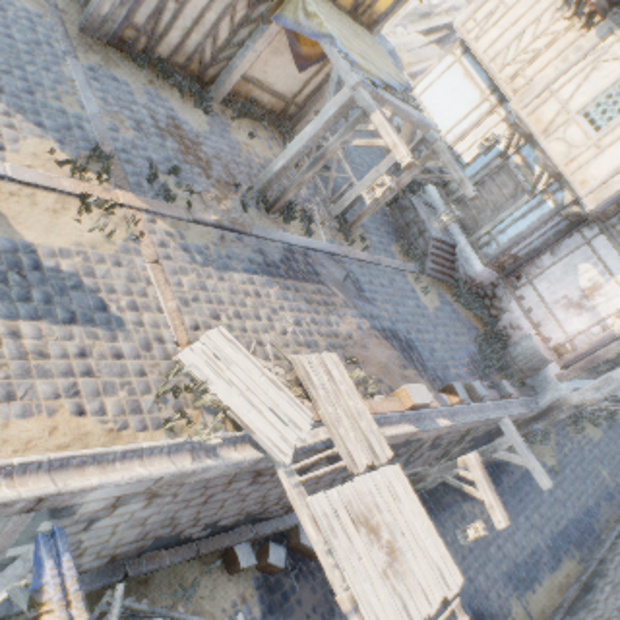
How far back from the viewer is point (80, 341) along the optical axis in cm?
722

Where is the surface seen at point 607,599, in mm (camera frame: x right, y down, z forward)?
(7748, 7606, 16534)

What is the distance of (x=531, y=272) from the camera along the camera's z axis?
1797 cm

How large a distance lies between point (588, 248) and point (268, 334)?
1093 centimetres

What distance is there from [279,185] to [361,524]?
26.1ft

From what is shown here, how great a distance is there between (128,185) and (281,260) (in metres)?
3.31

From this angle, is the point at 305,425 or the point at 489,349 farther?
the point at 489,349

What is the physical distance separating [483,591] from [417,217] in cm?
1000

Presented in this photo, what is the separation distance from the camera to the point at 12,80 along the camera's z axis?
363 inches

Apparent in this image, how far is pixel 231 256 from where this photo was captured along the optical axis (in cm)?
1068

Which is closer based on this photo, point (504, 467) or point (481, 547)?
point (481, 547)

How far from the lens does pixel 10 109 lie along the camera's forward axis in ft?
28.8

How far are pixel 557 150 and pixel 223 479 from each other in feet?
42.5

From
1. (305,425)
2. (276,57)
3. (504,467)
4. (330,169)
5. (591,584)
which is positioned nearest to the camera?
(305,425)

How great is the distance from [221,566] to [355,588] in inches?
156

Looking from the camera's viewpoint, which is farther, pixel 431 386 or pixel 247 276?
pixel 431 386

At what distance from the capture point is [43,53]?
403 inches

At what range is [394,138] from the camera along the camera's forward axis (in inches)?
426

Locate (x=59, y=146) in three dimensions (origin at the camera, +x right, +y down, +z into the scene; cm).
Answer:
(-375, -243, 908)

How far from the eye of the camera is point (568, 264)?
1739cm

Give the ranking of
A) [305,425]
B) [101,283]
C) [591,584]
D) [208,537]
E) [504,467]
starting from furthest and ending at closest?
[504,467]
[591,584]
[208,537]
[305,425]
[101,283]

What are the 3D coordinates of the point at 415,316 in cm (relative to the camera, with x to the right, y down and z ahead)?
(247, 17, 1489)

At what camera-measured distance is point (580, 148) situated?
53.9ft
